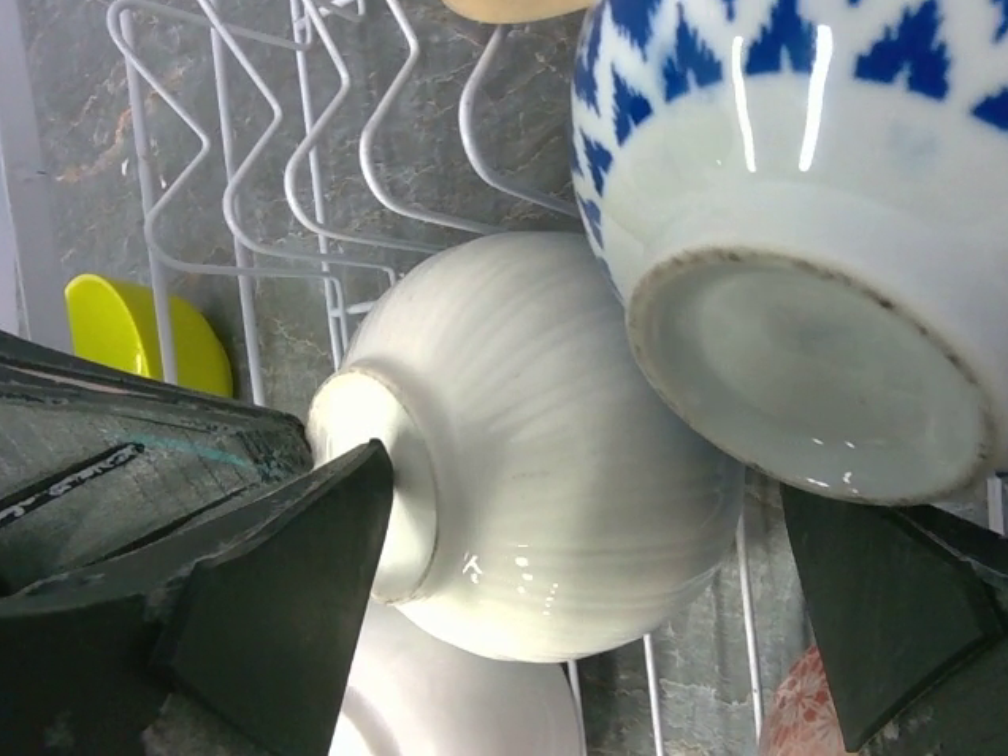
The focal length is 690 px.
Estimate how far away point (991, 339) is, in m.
0.067
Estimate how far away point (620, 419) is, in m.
0.140
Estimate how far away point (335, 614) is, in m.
0.116
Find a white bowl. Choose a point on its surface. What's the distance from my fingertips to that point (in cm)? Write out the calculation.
Where the fingertips would meet: pixel (585, 455), depth ≈ 15.0 cm
White bowl: pixel (565, 511), depth ≈ 13.8 cm
Ahead = object depth − fingertip depth = 13.8 − 15.0 = -1.2 cm
Right of the fingertips ≈ -0.4 cm
Down from the fingertips ≈ 1.0 cm
Straight-line distance = √(ahead² + right² + down²) = √((-1.2)² + (-0.4)² + 1.0²) = 1.6 cm
